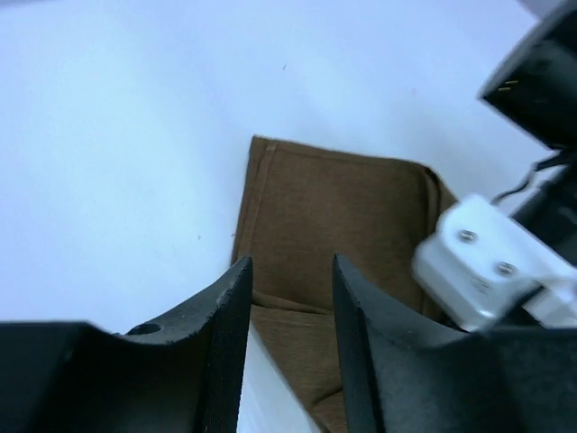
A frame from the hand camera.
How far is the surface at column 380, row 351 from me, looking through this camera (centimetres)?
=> Roughly 6.5 centimetres
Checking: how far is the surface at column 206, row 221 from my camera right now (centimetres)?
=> Roughly 31.1 centimetres
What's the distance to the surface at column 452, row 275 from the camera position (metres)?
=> Roughly 0.150 metres
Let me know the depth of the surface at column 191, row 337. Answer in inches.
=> Roughly 2.8 inches
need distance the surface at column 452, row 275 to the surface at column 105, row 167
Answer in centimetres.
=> Roughly 29.9 centimetres
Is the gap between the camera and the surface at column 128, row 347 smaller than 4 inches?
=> Yes
